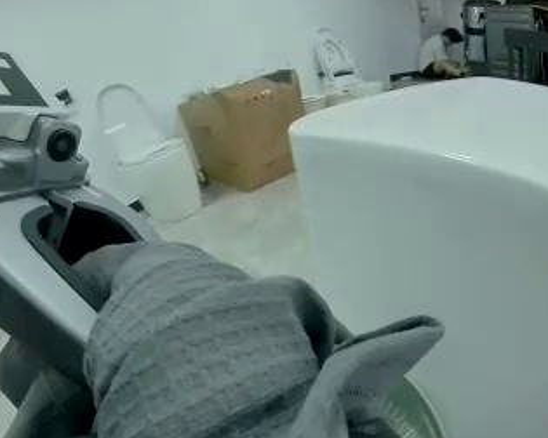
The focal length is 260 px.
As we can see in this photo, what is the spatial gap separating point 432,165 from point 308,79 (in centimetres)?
285.6

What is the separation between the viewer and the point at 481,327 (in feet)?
0.564

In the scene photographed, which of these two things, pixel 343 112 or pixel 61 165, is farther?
pixel 343 112

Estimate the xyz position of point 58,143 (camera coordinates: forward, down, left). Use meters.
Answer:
(0.112, -0.045, 0.107)

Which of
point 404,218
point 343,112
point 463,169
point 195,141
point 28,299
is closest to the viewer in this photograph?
point 28,299

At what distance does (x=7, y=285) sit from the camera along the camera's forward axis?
60 mm

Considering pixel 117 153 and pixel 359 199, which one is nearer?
pixel 359 199

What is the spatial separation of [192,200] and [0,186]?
1628mm

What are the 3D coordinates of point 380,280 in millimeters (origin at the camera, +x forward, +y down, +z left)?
(269, 61, -114)

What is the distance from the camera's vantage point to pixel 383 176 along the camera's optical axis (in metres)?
0.220

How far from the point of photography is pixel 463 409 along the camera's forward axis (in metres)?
0.198

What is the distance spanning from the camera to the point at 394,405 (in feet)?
0.919

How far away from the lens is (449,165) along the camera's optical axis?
0.168 metres

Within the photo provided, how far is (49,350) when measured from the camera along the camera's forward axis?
0.060 meters

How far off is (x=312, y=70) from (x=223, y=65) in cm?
95.2

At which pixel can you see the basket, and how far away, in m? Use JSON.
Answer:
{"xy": [423, 411], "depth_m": 0.234}

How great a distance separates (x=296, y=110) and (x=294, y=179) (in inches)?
17.83

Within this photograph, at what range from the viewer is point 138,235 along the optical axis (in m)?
0.132
